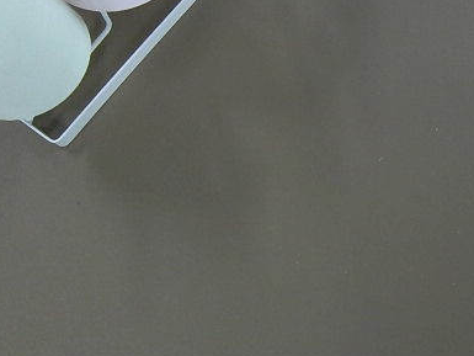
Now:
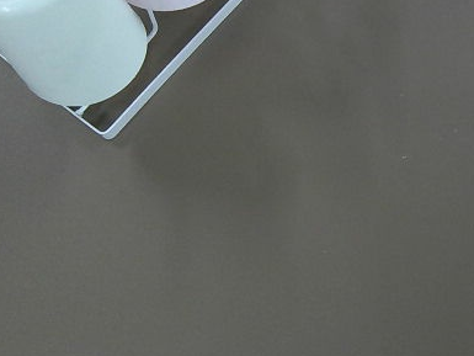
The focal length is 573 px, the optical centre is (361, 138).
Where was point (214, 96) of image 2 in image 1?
[176, 98]
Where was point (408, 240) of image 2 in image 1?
[386, 249]
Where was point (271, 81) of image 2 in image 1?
[237, 80]
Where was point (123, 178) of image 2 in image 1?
[79, 189]
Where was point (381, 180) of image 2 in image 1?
[356, 185]
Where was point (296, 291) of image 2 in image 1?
[266, 306]
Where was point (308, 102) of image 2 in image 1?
[277, 102]
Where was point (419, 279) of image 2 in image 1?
[398, 290]
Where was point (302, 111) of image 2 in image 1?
[271, 112]
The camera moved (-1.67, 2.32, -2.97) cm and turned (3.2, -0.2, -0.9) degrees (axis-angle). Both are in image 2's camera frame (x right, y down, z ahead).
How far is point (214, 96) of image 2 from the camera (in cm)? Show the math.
Same point in image 1: (176, 98)
Lens distortion: small
Without the rotation = (176, 98) rotated by (-3.2, 0.2, 0.9) degrees = (179, 127)
Parallax in x = 179 - 214 = -35 px
Pixels from centre = 179 - 361 = -182 px
Depth = (focal length * move right - pixels from centre * move ahead) / parallax = (573 * (-1.67) - (-182) * (-2.97)) / (-35) = (-956.91 - 540.54) / (-35) = -1497.45 / (-35) = 42.8 cm
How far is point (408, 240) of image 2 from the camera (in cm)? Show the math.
Same point in image 1: (386, 249)
Lens distortion: small
Without the rotation = (386, 249) rotated by (-3.2, 0.2, 0.9) degrees = (386, 283)
Parallax in y = 283 - 240 = 43 px
Pixels from centre = 283 - 138 = 145 px
Depth = (focal length * move down - pixels from centre * move ahead) / parallax = (573 * 2.32 - 145 * (-2.97)) / 43 = (1329.36 - (-430.65)) / 43 = 1760.01 / 43 = 40.9 cm
